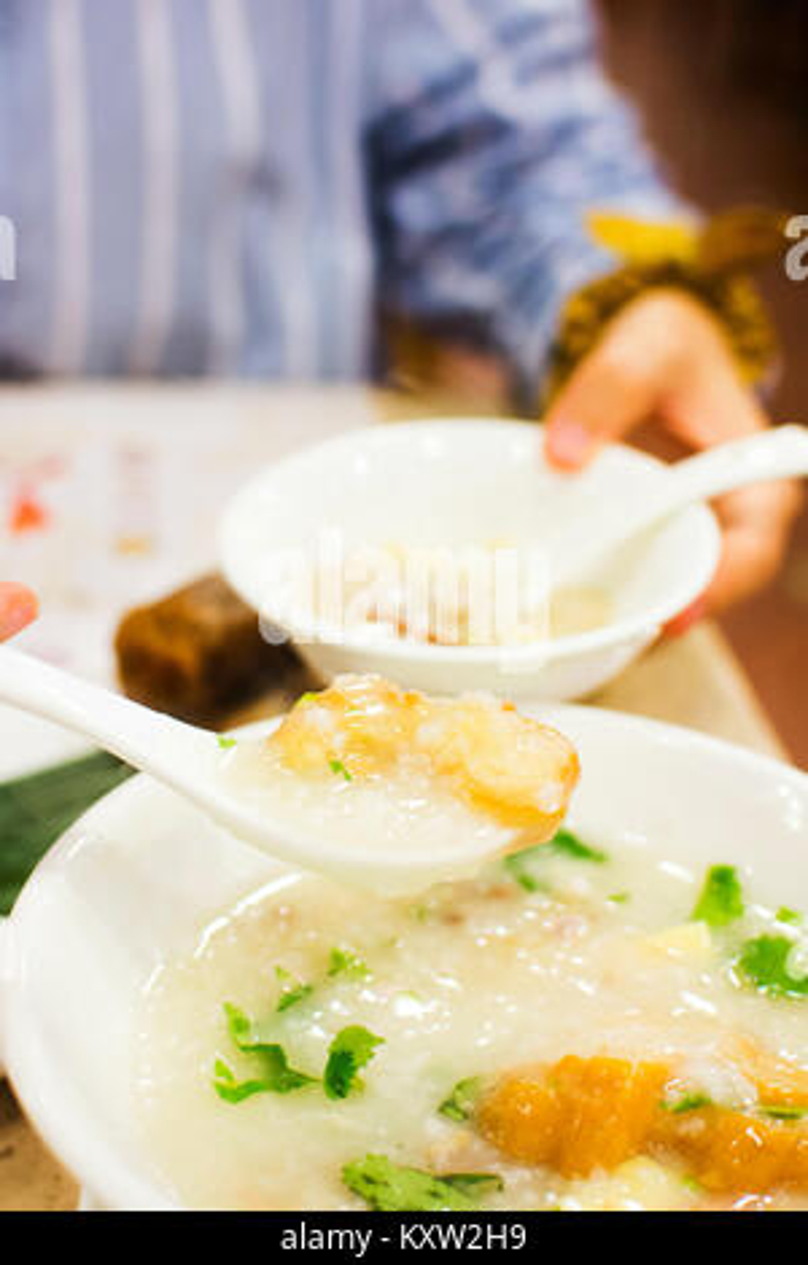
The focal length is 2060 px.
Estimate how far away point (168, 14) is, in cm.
63.6
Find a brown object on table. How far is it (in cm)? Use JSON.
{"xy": [200, 652], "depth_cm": 44.9}
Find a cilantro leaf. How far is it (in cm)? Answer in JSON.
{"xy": [413, 1185], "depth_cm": 32.5}
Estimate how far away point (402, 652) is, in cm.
40.3
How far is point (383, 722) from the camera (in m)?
0.35
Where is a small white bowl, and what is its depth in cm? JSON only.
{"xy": [459, 515], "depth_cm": 48.4}
